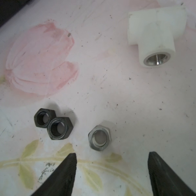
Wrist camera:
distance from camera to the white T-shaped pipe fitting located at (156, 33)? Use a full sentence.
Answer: The white T-shaped pipe fitting located at (156, 33) appears at a camera distance of 11.3 cm.
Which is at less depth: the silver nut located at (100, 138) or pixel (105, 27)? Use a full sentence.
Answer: Of the silver nut located at (100, 138) and pixel (105, 27), nearest the camera position is the silver nut located at (100, 138).
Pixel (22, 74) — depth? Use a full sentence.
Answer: The estimated depth of pixel (22, 74) from the camera is 17.2 cm.
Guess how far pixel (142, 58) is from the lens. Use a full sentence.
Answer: Pixel (142, 58) lies at roughly 12.0 cm from the camera.
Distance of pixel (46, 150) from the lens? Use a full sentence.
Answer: Pixel (46, 150) lies at roughly 14.3 cm from the camera.
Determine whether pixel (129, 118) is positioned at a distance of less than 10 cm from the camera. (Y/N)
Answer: N
